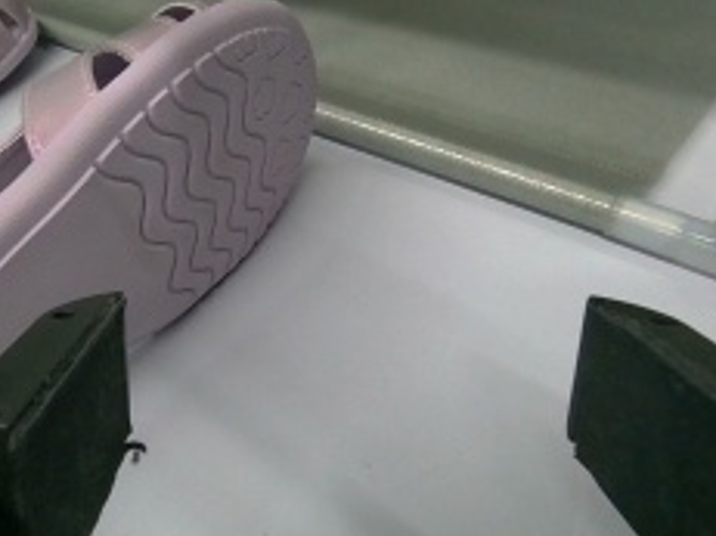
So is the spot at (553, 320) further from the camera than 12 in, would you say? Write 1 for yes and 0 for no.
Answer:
0
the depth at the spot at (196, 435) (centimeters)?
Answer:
About 15.2 cm from the camera.
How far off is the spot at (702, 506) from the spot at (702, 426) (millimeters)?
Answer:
~9 mm
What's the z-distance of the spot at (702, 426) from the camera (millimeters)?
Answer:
About 76 mm.
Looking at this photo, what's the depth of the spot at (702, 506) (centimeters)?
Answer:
Roughly 7.6 cm.
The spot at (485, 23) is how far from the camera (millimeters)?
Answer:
265 mm.
